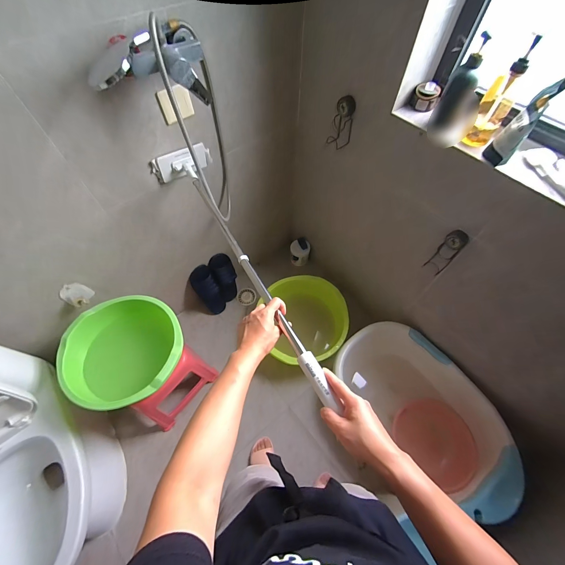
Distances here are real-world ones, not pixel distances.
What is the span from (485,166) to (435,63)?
324mm

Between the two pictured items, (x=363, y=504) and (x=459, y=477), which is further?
(x=459, y=477)

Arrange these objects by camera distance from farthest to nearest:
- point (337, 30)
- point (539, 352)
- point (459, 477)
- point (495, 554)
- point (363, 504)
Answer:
point (459, 477) → point (539, 352) → point (337, 30) → point (363, 504) → point (495, 554)

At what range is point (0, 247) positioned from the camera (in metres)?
0.724

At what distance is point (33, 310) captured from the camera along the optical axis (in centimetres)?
89.5

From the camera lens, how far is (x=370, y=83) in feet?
2.642

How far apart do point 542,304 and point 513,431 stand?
61.5 centimetres

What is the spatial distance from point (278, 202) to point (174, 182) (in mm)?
609

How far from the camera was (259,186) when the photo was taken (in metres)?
1.293

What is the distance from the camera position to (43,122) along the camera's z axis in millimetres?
618

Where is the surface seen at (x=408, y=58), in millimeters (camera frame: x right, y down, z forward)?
(316, -564, 684)

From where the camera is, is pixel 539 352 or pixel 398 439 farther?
pixel 398 439

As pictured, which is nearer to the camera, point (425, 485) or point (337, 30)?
point (425, 485)

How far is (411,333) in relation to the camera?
1260 mm

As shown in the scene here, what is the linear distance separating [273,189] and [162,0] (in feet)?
2.610

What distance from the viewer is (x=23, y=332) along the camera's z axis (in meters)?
0.917

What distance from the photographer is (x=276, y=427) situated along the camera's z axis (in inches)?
49.34

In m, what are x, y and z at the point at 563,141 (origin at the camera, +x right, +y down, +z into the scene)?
(0.678, -0.341, 0.656)

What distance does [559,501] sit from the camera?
980 millimetres

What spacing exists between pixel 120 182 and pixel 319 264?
1.068 m

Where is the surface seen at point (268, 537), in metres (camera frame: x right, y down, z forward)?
(-0.016, 0.298, 0.318)

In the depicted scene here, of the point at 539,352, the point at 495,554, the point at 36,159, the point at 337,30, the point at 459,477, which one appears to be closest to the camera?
the point at 495,554

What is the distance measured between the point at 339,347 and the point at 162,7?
127.3cm
